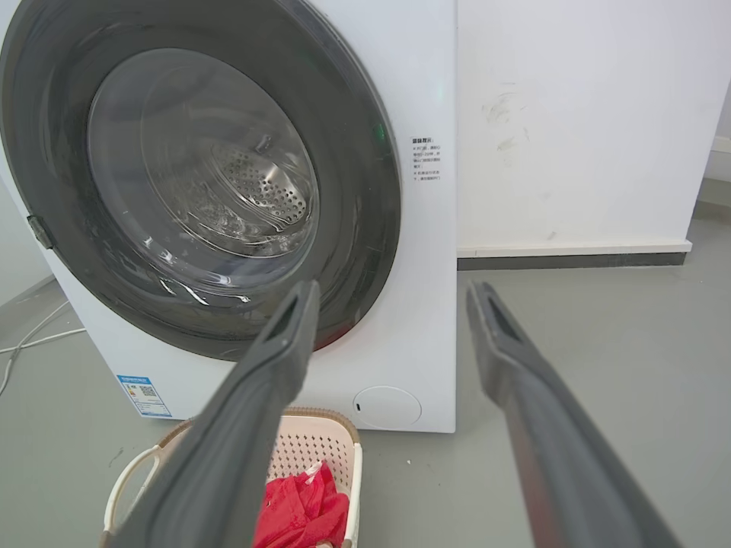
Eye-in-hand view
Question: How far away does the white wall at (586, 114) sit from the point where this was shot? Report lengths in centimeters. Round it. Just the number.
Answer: 87

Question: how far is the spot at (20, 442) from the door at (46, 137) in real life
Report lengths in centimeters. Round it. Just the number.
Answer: 70

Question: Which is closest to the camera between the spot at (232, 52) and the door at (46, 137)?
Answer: spot at (232, 52)

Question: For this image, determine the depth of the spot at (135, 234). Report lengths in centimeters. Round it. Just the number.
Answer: 54

